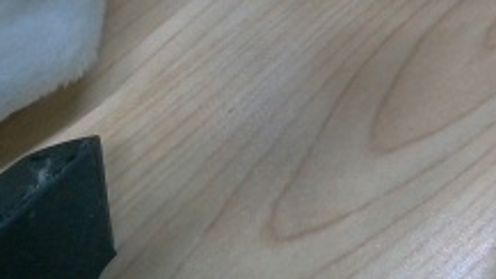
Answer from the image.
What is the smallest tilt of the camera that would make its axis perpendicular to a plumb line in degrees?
64 degrees

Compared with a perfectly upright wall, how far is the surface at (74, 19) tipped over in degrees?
5 degrees

